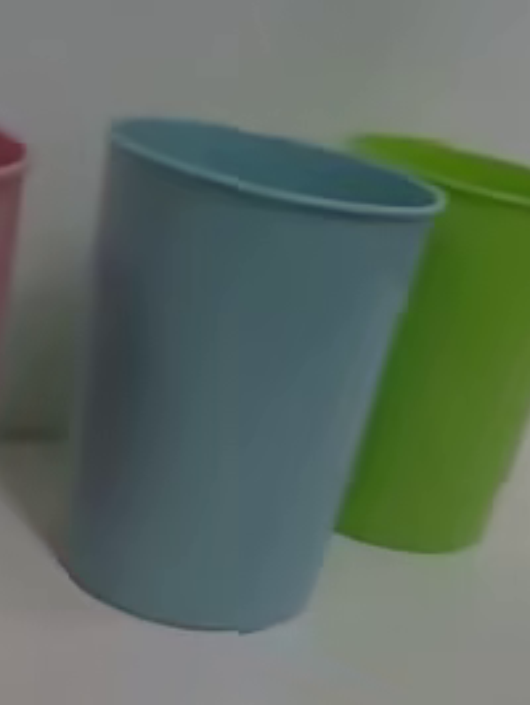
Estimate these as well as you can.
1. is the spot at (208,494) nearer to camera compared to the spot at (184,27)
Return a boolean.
True
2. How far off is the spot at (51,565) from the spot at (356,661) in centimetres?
16.7
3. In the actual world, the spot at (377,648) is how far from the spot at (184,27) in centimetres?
36.4
